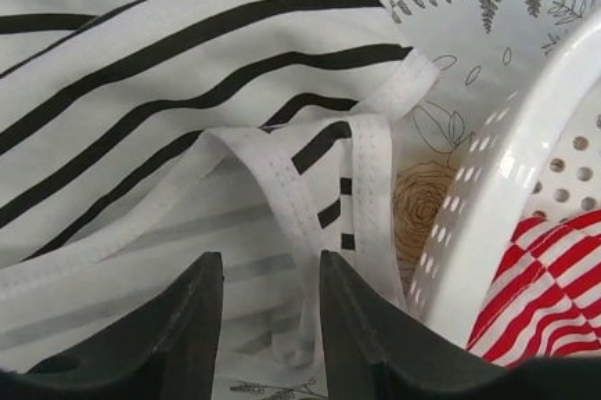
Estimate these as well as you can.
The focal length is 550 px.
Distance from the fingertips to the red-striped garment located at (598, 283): 115 mm.
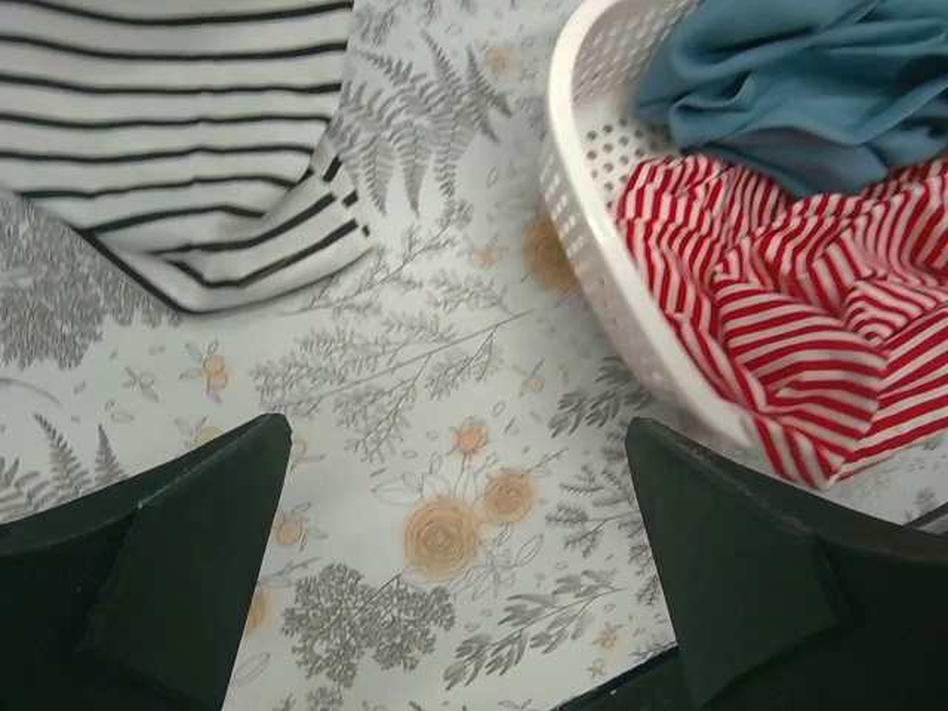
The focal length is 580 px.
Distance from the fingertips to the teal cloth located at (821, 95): 319 mm.
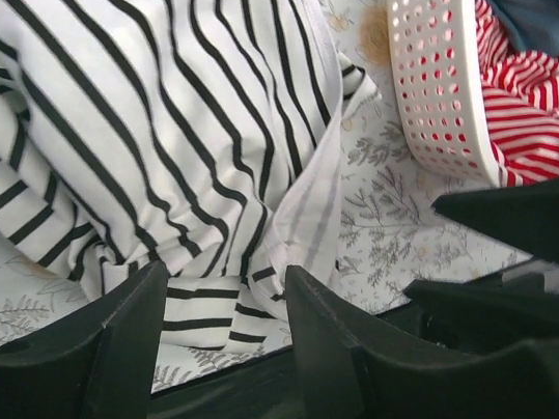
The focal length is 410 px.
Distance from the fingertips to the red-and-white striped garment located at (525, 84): 350 mm.
